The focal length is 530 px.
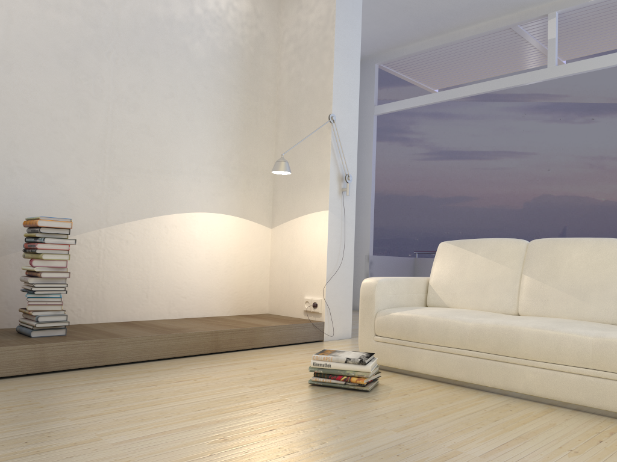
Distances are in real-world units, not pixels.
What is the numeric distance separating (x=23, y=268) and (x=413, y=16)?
16.6 ft

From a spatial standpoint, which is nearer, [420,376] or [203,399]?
[203,399]

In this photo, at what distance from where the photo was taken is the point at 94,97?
378cm

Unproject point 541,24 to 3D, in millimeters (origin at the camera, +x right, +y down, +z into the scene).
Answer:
(2699, -2392, 6176)

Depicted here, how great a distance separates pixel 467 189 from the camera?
10.7 meters

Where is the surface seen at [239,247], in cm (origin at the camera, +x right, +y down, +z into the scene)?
(-60, 15, 468)

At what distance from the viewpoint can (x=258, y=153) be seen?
485 centimetres

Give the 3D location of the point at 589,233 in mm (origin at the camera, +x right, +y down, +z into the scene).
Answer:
(5485, 53, 10426)

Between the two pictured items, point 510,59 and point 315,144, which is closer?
point 315,144

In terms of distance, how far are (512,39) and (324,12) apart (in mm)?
3120

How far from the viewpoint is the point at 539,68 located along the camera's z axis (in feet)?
36.5

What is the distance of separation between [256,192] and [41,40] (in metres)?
2.05

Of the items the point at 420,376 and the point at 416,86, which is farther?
the point at 416,86

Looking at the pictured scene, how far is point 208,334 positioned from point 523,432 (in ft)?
6.93

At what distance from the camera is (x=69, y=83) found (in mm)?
3654

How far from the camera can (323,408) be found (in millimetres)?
2382

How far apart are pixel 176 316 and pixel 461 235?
7613mm

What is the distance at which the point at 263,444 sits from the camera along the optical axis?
1.89 metres

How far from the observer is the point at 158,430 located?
200cm

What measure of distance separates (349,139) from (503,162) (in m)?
6.96

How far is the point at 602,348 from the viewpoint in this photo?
2432mm

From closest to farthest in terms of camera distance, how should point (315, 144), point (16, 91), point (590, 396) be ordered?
point (590, 396)
point (16, 91)
point (315, 144)

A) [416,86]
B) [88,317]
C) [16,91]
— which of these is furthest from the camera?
[416,86]
